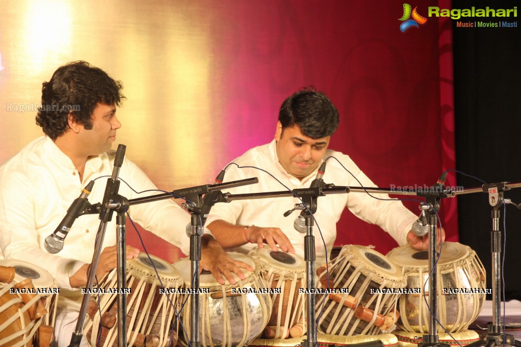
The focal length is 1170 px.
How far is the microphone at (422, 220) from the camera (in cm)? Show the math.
Opposite edges: (447, 170), (415, 234)
True size parallel to the image plane ≈ 35.2 cm
Apparent size = √((447 − 415)² + (234 − 170)²) = 72 px
Depth = focal length × true size ÷ apparent size = 1170 × 35.2 ÷ 72 = 572.0 cm
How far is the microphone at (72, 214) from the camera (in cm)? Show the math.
Opposite edges: (94, 181), (44, 248)
True size parallel to the image plane ≈ 33.4 cm
Apparent size = √((94 − 44)² + (248 − 181)²) = 84 px
Depth = focal length × true size ÷ apparent size = 1170 × 33.4 ÷ 84 = 465.2 cm
